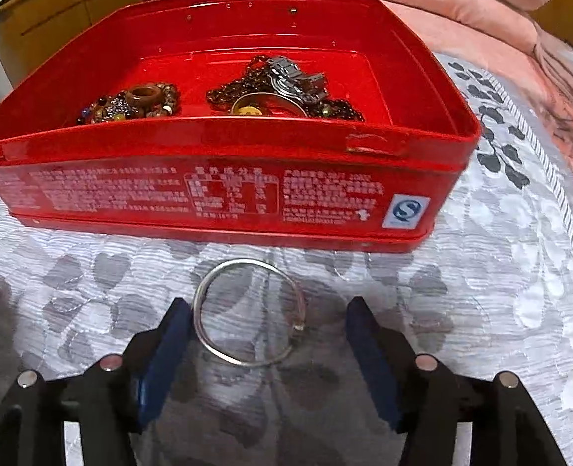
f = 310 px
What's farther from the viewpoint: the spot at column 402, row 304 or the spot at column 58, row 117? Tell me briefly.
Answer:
The spot at column 58, row 117 is further.
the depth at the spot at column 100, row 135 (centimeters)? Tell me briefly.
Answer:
Roughly 8.6 cm from the viewpoint.
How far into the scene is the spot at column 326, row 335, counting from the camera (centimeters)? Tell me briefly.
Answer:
The camera is 11.6 cm from the spot at column 326, row 335.
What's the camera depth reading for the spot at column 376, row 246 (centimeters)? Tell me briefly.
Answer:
It's 13.0 cm away.
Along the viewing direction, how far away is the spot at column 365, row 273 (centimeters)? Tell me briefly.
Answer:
Maybe 13.2 cm.
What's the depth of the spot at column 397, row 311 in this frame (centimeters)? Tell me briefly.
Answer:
Close to 12.1 cm.
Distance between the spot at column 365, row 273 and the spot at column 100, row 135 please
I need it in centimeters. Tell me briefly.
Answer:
11.9 cm or so.
